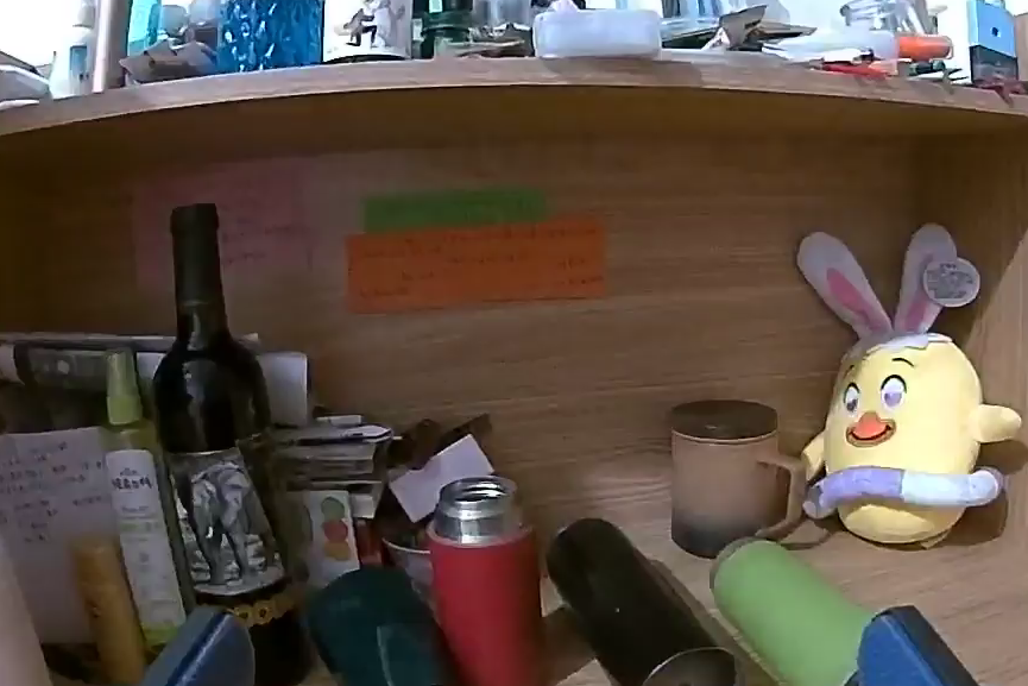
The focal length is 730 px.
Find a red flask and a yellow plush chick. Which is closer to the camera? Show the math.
Red flask: at (481, 541), depth ≈ 38.0 cm
Yellow plush chick: at (910, 417), depth ≈ 52.9 cm
Comparison: 38.0 < 52.9
Closer to the camera: red flask
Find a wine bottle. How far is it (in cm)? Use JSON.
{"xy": [210, 391], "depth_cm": 37.1}
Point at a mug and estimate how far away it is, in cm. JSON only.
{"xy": [725, 455], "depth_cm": 55.4}
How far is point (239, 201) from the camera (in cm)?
52.3
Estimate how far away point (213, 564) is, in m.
0.378
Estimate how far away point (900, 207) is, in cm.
63.3
